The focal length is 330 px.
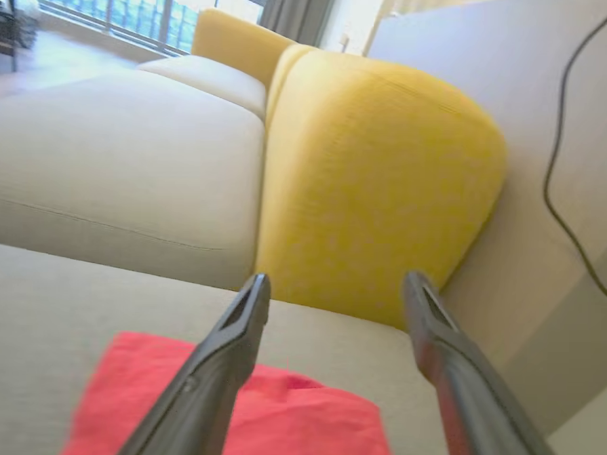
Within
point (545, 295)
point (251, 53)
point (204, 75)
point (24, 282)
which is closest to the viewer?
point (24, 282)

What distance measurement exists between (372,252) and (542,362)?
285mm

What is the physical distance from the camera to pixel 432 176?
455 millimetres

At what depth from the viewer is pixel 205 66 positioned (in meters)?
1.94

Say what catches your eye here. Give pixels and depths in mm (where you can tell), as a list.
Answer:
- dark cable (547,200)
- yellow backrest (371,180): 458 mm
- garment (275,416): 210 mm

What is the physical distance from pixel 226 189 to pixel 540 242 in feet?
1.81

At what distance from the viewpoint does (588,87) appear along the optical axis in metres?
0.41

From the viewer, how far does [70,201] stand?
500 millimetres

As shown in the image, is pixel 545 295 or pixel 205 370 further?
pixel 545 295

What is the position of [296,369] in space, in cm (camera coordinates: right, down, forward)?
(-0.7, 13.9, 31.9)

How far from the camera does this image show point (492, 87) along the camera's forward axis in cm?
61.0

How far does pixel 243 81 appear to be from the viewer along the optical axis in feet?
6.64

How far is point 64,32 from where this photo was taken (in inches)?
126.34

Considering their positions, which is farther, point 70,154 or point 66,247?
point 70,154

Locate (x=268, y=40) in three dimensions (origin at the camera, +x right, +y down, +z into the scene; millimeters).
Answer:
(-242, -1335, 2511)

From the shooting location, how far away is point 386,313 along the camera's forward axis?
0.56m

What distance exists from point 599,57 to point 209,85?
4.816 ft

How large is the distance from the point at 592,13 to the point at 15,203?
2.736 feet
